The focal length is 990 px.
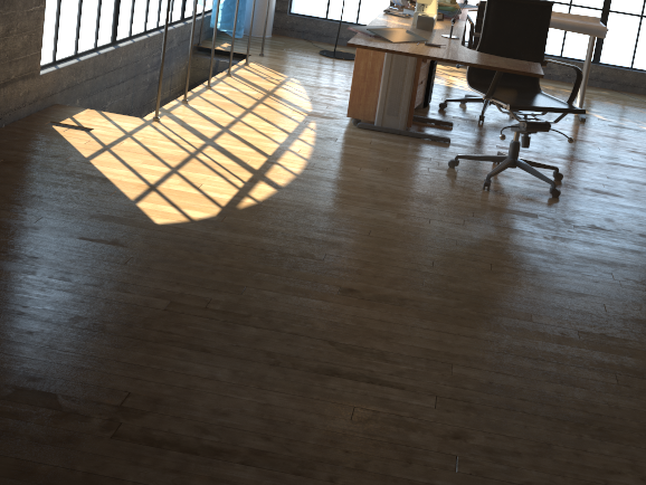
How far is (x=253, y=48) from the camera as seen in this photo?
8601 millimetres

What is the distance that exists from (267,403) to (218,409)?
0.47 ft

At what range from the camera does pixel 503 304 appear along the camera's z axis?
3.81 metres

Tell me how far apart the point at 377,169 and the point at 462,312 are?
72.3 inches

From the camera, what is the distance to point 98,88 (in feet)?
21.1

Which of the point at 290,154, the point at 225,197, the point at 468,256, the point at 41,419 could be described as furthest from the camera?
the point at 290,154

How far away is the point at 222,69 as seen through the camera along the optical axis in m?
8.31

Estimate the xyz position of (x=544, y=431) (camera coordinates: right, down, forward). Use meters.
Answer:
(0.65, 0.54, 2.95)

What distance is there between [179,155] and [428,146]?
1664 mm

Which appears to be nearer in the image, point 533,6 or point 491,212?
point 491,212

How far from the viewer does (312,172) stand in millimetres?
5163

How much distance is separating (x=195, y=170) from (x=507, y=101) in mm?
1707

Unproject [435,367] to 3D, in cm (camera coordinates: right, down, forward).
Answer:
(36, 39, 325)

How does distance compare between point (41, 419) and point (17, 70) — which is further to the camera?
point (17, 70)

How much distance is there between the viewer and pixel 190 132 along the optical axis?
5.60m

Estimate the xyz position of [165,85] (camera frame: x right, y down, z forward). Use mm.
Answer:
(-1251, -1246, 7843)

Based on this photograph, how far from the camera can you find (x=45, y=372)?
2914 millimetres

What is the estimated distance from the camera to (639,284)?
4218 mm

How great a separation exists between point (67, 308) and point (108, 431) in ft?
2.43

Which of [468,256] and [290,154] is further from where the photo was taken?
[290,154]

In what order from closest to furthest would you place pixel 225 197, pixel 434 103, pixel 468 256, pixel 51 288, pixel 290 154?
1. pixel 51 288
2. pixel 468 256
3. pixel 225 197
4. pixel 290 154
5. pixel 434 103

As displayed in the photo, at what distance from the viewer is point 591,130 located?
284 inches

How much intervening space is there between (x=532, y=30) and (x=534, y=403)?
3.00 metres
